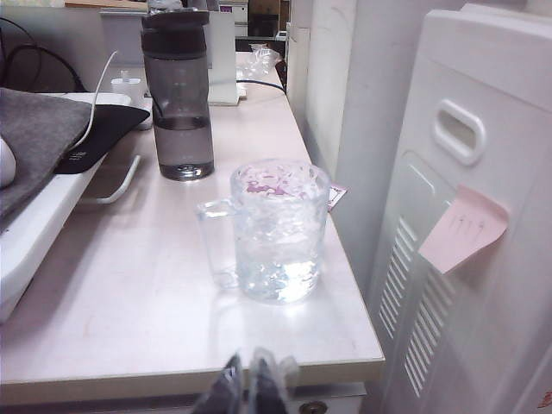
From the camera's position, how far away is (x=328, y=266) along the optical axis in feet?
1.199

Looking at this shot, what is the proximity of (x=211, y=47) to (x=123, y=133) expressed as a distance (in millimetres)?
330

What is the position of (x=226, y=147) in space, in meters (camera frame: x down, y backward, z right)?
(-0.093, -0.600, -0.087)

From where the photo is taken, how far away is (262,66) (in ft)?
3.422

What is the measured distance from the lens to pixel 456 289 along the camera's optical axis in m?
0.379

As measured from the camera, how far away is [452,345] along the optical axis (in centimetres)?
39.2

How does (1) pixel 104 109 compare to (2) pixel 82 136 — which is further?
(1) pixel 104 109

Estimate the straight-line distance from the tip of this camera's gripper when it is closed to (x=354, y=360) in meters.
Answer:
0.209

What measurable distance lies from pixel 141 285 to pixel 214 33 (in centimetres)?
53.1

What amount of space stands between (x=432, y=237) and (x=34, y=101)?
0.469m

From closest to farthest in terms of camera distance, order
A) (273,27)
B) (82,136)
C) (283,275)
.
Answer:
(283,275)
(82,136)
(273,27)

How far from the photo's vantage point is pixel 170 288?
0.335 metres

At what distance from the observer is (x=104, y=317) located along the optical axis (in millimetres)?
306

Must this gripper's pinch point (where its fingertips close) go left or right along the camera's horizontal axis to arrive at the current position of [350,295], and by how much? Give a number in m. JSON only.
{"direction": "right", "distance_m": 0.067}

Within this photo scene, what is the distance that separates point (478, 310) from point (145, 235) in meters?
0.322

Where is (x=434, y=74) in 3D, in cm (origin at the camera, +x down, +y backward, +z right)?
(-13.6, -39.9, 15.3)

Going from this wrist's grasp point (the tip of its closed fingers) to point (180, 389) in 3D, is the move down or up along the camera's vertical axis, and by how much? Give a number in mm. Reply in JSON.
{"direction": "down", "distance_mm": 89}

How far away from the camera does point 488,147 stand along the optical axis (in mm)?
324

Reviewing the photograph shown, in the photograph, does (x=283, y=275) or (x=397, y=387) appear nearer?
(x=283, y=275)

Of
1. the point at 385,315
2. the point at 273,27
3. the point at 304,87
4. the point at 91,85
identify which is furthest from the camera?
the point at 273,27

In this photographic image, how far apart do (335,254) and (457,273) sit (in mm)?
116

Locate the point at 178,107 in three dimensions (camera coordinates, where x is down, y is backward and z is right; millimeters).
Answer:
(-119, -460, -122)

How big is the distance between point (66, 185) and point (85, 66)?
44.5cm

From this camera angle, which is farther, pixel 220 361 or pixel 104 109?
pixel 104 109

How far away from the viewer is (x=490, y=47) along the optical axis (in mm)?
314

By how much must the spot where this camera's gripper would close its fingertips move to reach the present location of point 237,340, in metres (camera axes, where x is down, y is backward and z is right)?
(0.060, -0.197, -0.025)

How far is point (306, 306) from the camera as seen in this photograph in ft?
1.058
